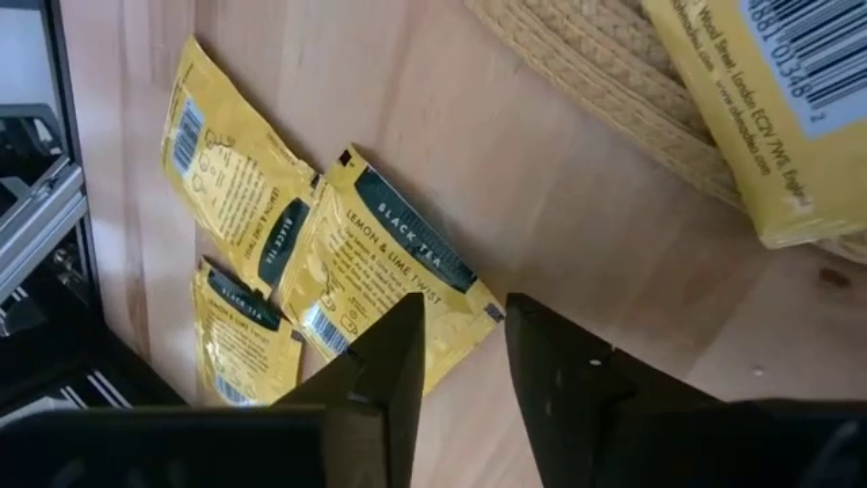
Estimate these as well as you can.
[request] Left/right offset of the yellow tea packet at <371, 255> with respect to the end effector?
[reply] Left 2.8 cm.
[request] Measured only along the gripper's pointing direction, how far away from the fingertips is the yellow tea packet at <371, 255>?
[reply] Roughly 2.3 cm.
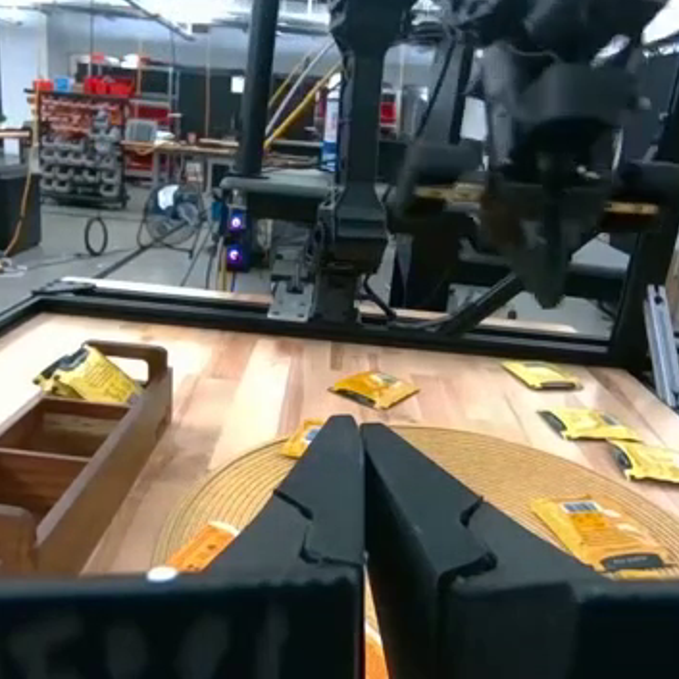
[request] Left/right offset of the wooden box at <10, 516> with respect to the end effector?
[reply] Left 15.4 cm.
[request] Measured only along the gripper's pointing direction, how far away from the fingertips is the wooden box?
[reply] Roughly 15.4 cm.
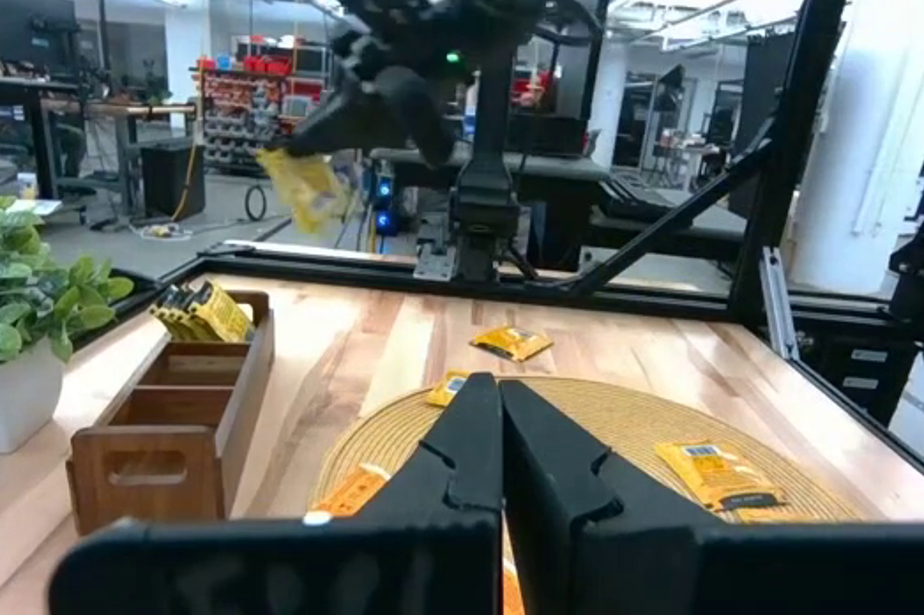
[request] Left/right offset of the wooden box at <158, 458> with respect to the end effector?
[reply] Left 17.6 cm.
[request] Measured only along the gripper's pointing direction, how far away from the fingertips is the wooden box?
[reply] Roughly 17.3 cm.
